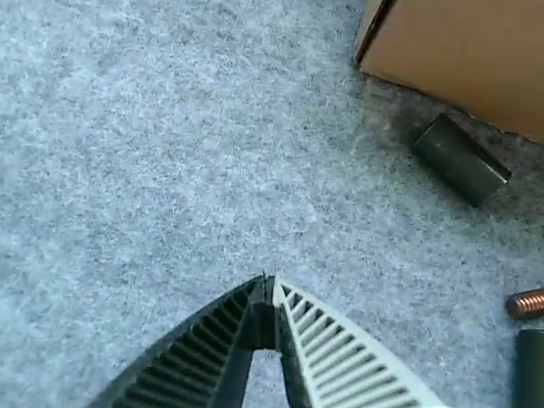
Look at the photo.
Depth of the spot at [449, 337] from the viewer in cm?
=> Estimated at 15.5 cm.
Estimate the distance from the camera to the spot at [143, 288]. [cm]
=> About 14.7 cm from the camera.
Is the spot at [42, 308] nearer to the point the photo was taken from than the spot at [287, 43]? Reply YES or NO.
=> YES
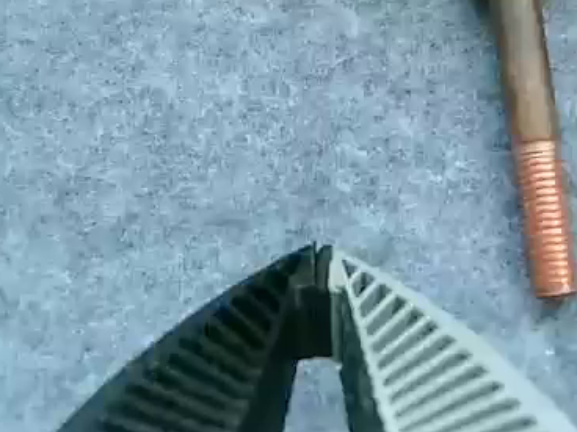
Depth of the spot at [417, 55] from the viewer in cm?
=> Estimated at 14.1 cm.
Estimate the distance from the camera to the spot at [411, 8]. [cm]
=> About 14.2 cm from the camera.
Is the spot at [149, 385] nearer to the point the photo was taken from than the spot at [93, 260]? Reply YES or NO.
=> YES
